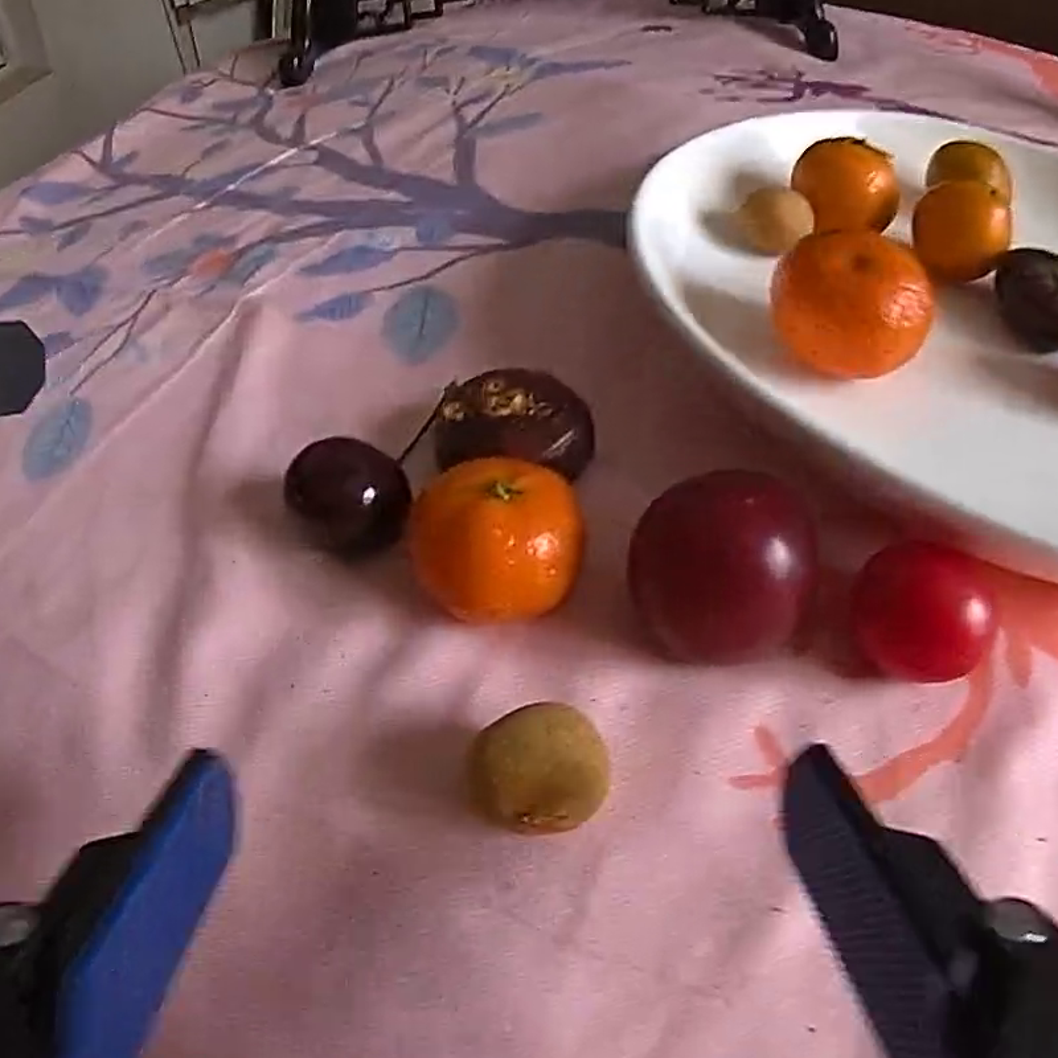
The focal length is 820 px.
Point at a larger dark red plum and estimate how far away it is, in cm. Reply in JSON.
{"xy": [725, 553], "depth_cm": 14.8}
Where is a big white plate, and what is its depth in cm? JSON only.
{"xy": [975, 439], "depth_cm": 19.6}
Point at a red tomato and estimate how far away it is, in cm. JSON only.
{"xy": [923, 601], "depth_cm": 14.6}
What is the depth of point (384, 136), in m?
0.385
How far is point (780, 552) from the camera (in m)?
0.148
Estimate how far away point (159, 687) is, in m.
0.174
